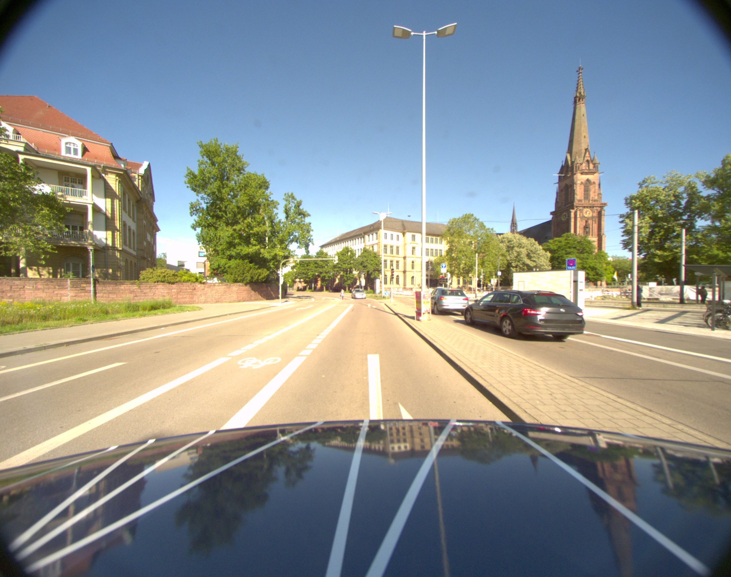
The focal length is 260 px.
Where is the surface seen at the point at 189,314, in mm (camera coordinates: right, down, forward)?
(-11583, 1516, 16733)

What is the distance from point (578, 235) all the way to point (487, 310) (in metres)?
95.7

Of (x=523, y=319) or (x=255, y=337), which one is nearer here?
(x=523, y=319)

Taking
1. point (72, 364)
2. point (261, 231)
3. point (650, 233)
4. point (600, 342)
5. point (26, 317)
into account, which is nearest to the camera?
point (72, 364)

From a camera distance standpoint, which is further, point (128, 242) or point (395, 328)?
point (128, 242)

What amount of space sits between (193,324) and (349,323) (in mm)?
8427

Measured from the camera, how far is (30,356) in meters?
7.10

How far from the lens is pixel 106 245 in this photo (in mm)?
29407

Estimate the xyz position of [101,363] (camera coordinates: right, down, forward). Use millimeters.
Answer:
(-6620, 1787, 6412)

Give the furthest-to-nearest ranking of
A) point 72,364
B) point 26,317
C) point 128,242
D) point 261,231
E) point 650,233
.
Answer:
point 650,233 → point 128,242 → point 261,231 → point 26,317 → point 72,364

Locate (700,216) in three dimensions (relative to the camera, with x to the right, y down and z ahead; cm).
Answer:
(5144, -1155, 3953)

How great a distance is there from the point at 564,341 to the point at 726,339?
21.1ft

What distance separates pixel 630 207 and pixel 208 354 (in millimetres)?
61442

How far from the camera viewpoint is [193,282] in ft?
84.7

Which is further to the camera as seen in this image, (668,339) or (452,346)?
(668,339)

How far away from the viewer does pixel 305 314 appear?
56.8 ft

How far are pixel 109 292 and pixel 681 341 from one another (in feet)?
109

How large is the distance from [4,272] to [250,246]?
2504cm

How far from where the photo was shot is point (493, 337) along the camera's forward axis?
8.56 metres

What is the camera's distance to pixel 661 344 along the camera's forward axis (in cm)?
775

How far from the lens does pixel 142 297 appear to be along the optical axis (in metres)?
22.4

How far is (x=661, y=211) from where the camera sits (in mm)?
39974

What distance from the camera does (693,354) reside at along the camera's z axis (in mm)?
6710
